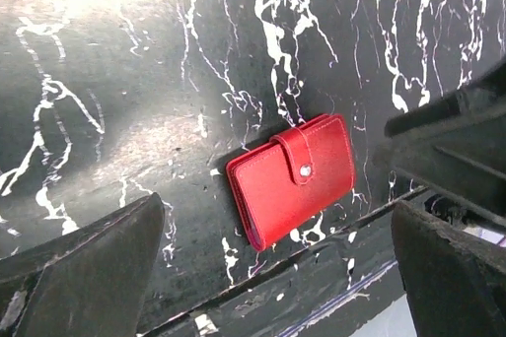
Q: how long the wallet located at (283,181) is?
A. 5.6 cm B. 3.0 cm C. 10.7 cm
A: C.
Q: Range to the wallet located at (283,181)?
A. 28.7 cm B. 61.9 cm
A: A.
